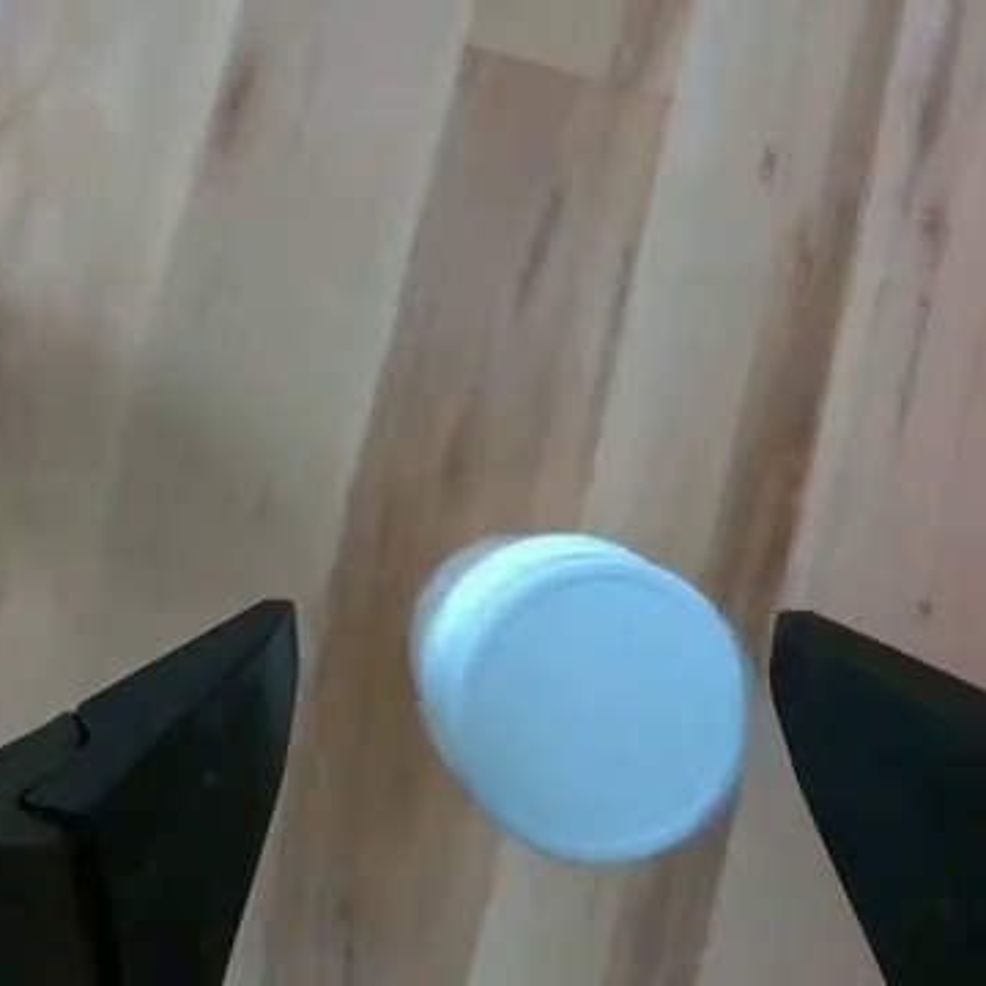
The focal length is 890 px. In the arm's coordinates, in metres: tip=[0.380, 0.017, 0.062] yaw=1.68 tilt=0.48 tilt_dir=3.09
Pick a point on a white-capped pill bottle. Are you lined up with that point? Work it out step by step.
White-capped pill bottle: at (579, 694)
Going straight down, the gripper lands at: (551, 654)
Gap right in the picture ≈ 0.002 m
Gap up in the picture ≈ -0.004 m
Picture right, in the arm's axes = (cos(yaw), sin(yaw)) = (cos(1.68), sin(1.68)) = (-0.109, 0.994)
Picture up, in the arm's axes = (-sin(yaw), cos(yaw)) = (-0.994, -0.109)
Move = gap right * picture right + gap up * picture up = 0.002 * (-0.109, 0.994) + (-0.004) * (-0.994, -0.109) = (0.004, 0.002) m
Goal = tip + move = (0.380, 0.017) + (0.004, 0.002) = (0.384, 0.019) m
Distance to move = sqrt(0.004^2 + 0.002^2) = 0.004 m
Lined up (within 0.02 m)? 0.004 < 0.02, so yes
